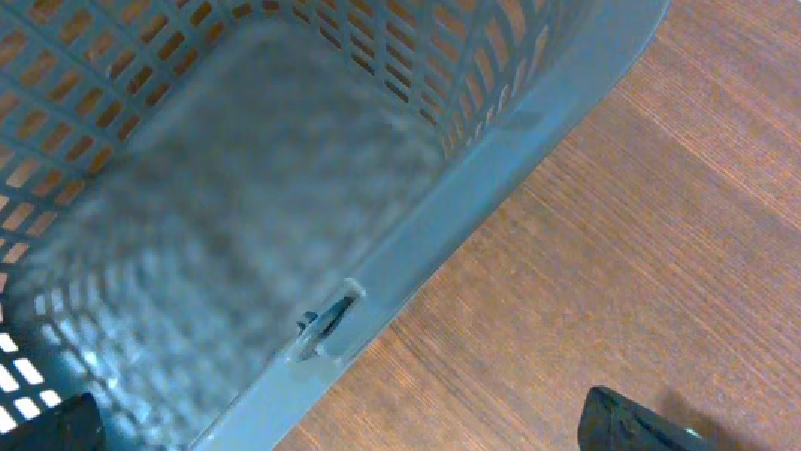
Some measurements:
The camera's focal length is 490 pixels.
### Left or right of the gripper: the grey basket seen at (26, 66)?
Left

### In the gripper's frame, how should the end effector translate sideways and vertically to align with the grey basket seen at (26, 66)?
Left 20.4cm, up 4.1cm

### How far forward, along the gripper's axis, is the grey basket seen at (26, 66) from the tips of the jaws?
25.4cm

